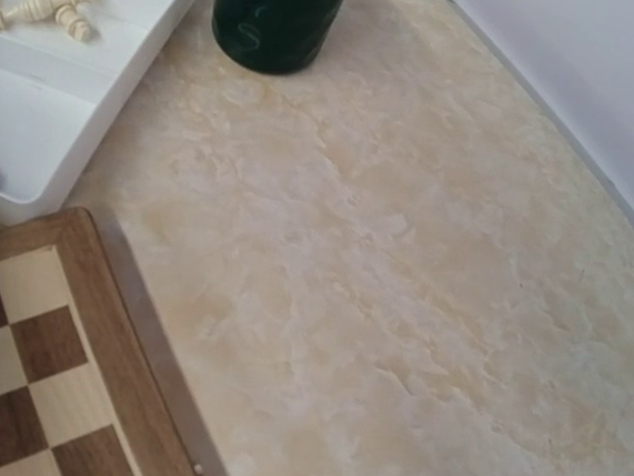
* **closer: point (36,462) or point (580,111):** point (36,462)
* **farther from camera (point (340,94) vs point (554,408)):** point (340,94)
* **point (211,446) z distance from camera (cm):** 27.0
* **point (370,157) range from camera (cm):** 38.7
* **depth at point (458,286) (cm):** 35.8
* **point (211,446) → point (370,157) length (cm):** 21.7
